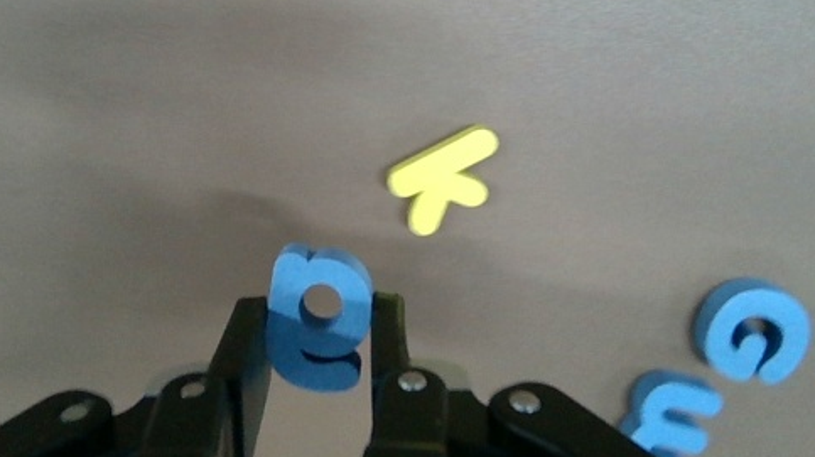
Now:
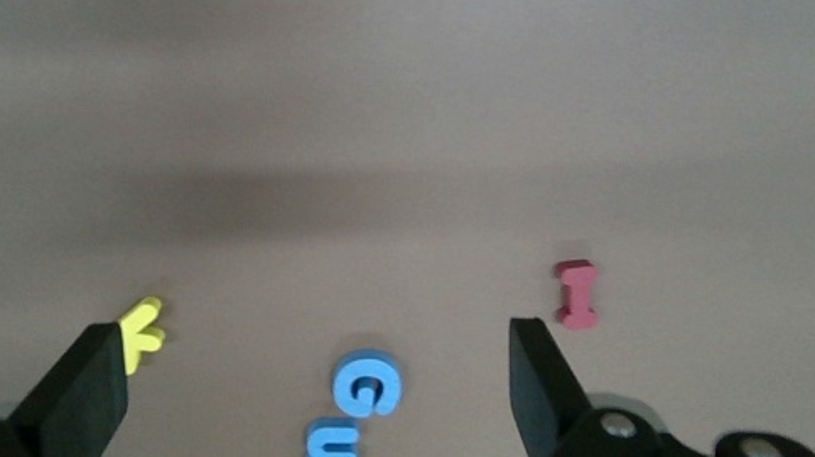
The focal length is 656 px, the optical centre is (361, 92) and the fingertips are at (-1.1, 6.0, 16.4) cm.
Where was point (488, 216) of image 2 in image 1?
out of view
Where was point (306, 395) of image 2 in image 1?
[651, 331]
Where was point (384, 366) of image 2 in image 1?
[791, 306]
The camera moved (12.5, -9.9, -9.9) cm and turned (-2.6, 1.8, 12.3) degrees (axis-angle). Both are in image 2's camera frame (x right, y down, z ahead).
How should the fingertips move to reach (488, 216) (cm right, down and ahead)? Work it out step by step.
Match in image 1: out of view, so can't triangulate
Depth by eye: about 29.6 cm
Right of the camera = (x - centre x) * depth / focal length = (488 - 361) * 29.6 / 656 = 5.7 cm
Down from the camera = (y - centre y) * depth / focal length = (216 - 92) * 29.6 / 656 = 5.6 cm
From the fingertips = (right, down, depth) - fingertips = (5.7, 5.6, 29.6) - (-1.1, 6.0, 16.4) = (6.8, -0.4, 13.2) cm
Between the fingers? no
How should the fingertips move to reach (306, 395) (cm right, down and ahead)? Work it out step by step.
Match in image 1: (651, 331)
Lens distortion: small
With the camera's turn undone = (651, 331) rotated by (2.6, -1.8, -12.3) degrees = (663, 232)
Shift in x = 663 - 306 = 357 px
Pixels from centre = 663 - 361 = 302 px
Depth = (focal length * move right - pixels from centre * move ahead) / shift = (656 * 12.5 - 302 * (-9.9)) / 357 = (8200 - (-2989.8)) / 357 = 11189.8 / 357 = 31.3 cm
Right of the camera: about -2.7 cm
Down from the camera: about 14.7 cm
From the fingertips = (right, down, depth) - fingertips = (-2.7, 14.7, 31.3) - (-1.1, 6.0, 16.4) = (-1.6, 8.7, 14.9) cm
Between the fingers? no
